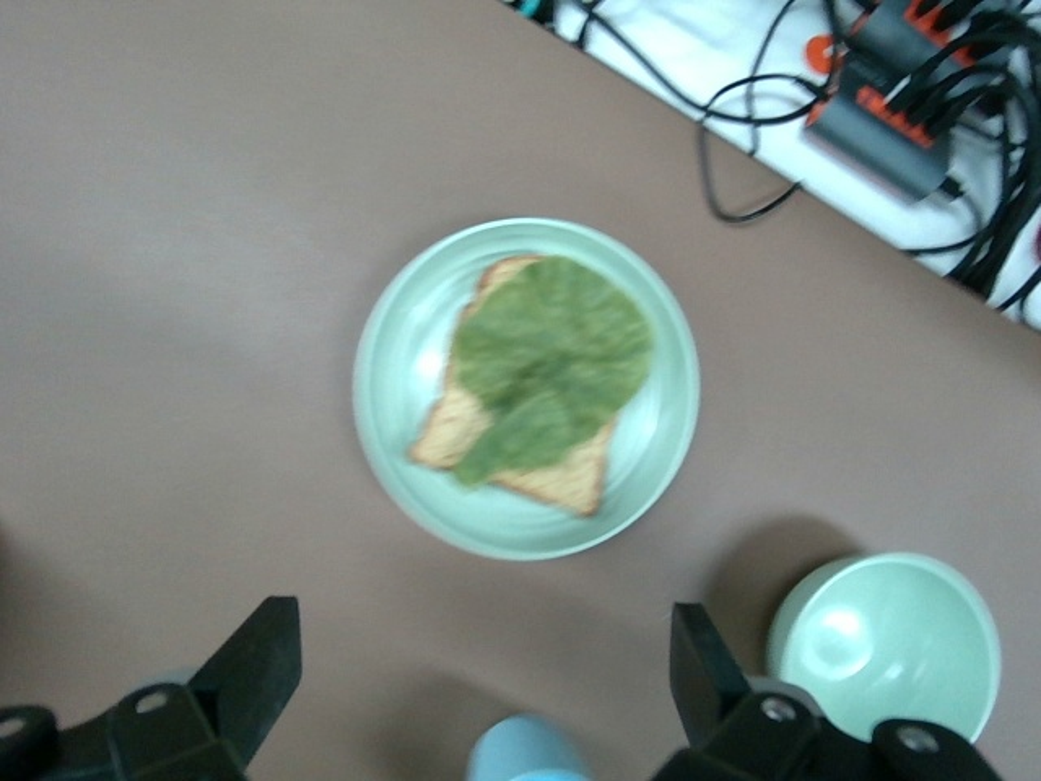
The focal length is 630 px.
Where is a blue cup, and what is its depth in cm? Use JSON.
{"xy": [531, 752], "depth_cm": 33.9}
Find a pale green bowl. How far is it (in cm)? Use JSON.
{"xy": [884, 646], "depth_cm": 40.5}
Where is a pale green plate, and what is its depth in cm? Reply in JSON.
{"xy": [656, 441], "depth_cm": 39.2}
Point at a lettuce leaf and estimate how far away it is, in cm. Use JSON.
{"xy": [550, 365], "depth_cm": 36.7}
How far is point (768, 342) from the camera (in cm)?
41.4
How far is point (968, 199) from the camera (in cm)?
43.2
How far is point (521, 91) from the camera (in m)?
0.394
